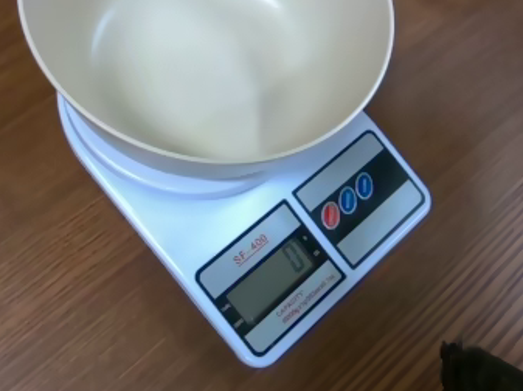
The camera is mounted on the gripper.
Depth-wise, along the approach, the white scale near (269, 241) lies in front of the fingers by 16.4 centimetres.
To line the gripper up with the white scale, it needs to move 2.9 centimetres to the right.
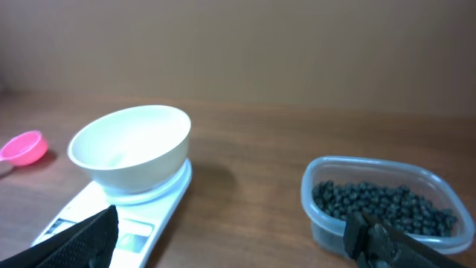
Depth-wise, along the approach, the white bowl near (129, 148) lies in front of the fingers by 29.1 centimetres.
To line the gripper up with the white bowl, it needs to move 18.3 centimetres to the left.
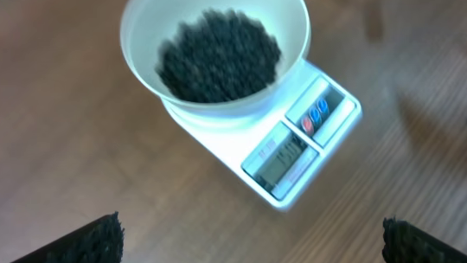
Depth-wise, along the approach, the white scale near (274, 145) lies in front of the fingers by 19.2 centimetres.
To line the gripper up with the white scale, it needs to move 1.7 centimetres to the right.
